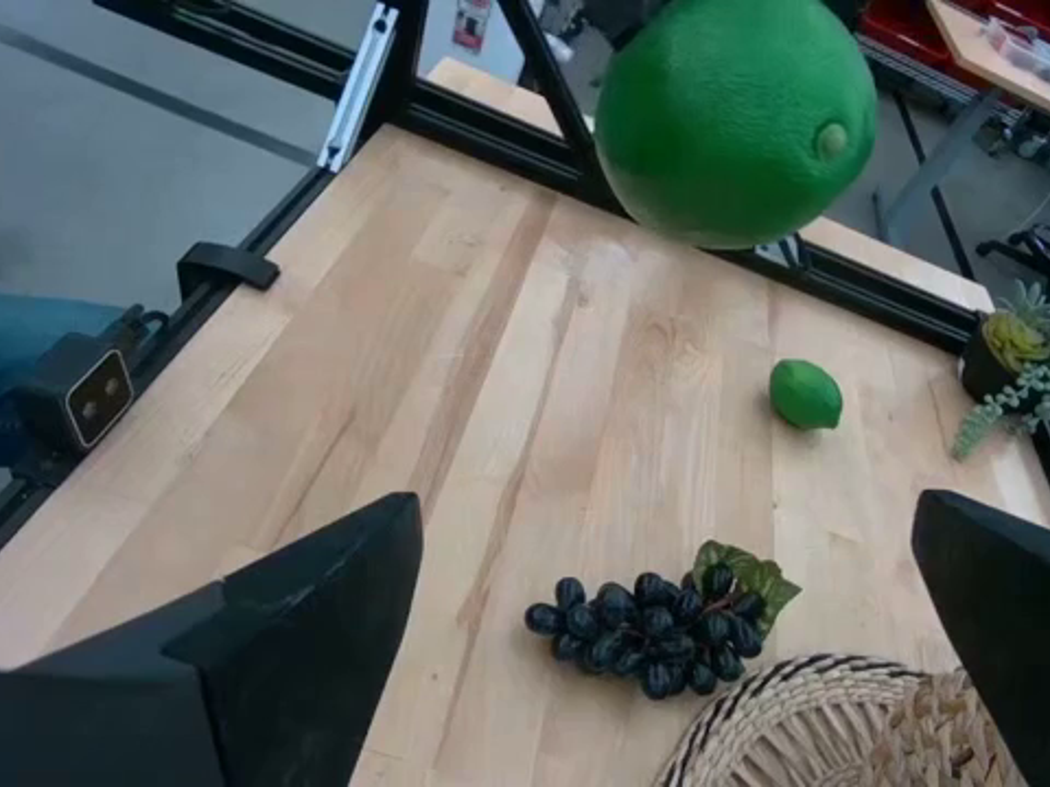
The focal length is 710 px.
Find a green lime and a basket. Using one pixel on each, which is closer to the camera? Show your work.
Green lime: pixel (738, 95), depth ~ 14.9 cm
Basket: pixel (836, 720), depth ~ 42.2 cm
Depths: 14.9 < 42.2
Closer to the camera: green lime
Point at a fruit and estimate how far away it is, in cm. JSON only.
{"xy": [543, 619], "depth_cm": 38.1}
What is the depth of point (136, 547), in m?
0.353
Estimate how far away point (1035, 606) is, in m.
0.080
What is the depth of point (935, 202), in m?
3.107
